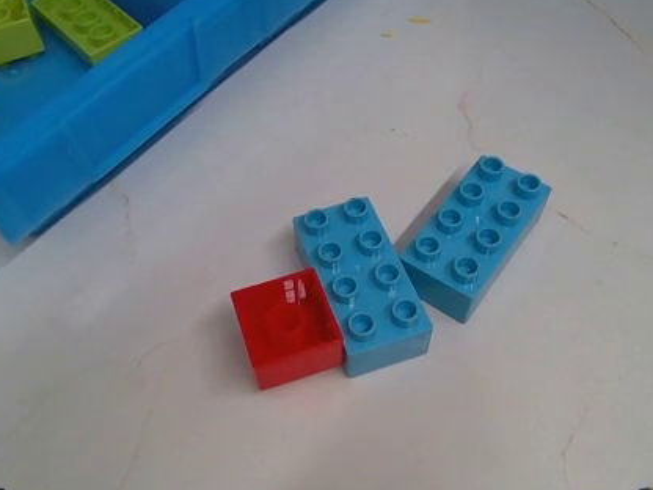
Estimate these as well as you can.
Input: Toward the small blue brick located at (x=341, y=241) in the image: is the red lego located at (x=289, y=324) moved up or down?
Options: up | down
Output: up
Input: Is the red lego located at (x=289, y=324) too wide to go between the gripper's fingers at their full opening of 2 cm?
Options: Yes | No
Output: Yes
